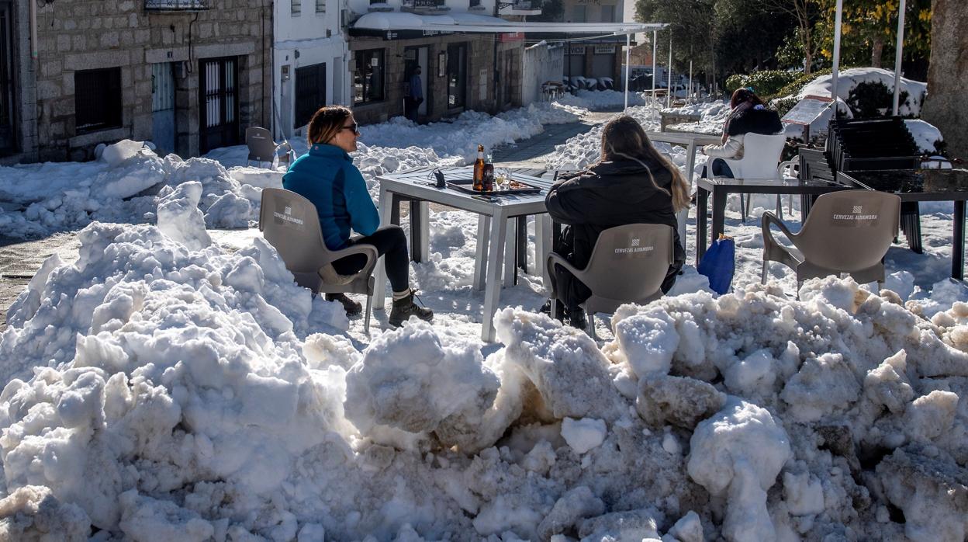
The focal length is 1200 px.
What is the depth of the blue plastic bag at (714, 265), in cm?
693.8
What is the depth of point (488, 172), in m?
7.16
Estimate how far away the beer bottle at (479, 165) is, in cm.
717.6
